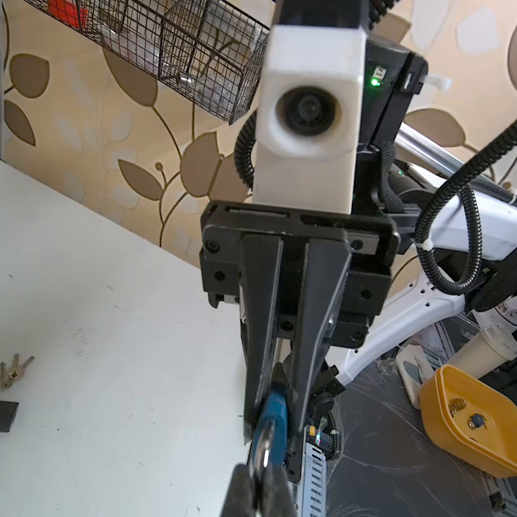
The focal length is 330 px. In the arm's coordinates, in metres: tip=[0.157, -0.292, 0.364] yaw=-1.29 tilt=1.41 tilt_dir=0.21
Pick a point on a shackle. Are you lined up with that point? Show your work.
Shackle: at (263, 453)
Where the gripper would land if lowered vertically: below the image
Gap right in the image ~ -0.001 m
Gap up in the image ~ 0.008 m
Image right, in the arm's axes = (cos(yaw), sin(yaw)) = (cos(-1.29), sin(-1.29)) = (0.277, -0.961)
Image up, in the arm's axes = (-sin(yaw), cos(yaw)) = (0.961, 0.277)
Move = gap right * image right + gap up * image up = -0.001 * (0.277, -0.961) + 0.008 * (0.961, 0.277) = (0.007, 0.003) m
New position = tip + move = (0.157, -0.292) + (0.007, 0.003) = (0.164, -0.289) m
Distance to move = sqrt(0.007**2 + 0.003**2) = 0.008 m
Lined up (within 0.02 m)? 0.008 < 0.02, so yes
